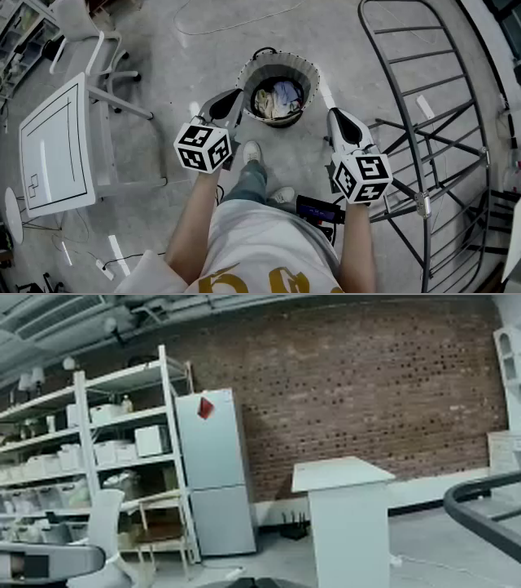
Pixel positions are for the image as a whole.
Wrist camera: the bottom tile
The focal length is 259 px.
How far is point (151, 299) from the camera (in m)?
2.34
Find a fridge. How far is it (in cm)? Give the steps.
Pixel: (213, 472)
Opposite edges: (186, 478), (248, 469)
Apparent size = √((248 - 186)² + (478 - 469)²) = 63 px
Actual size ≈ 55.4 cm
Distance = focal length · actual size / apparent size = 259 · 55.4 / 63 = 227.8 cm
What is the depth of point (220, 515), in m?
2.24
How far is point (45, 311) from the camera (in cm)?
204.5
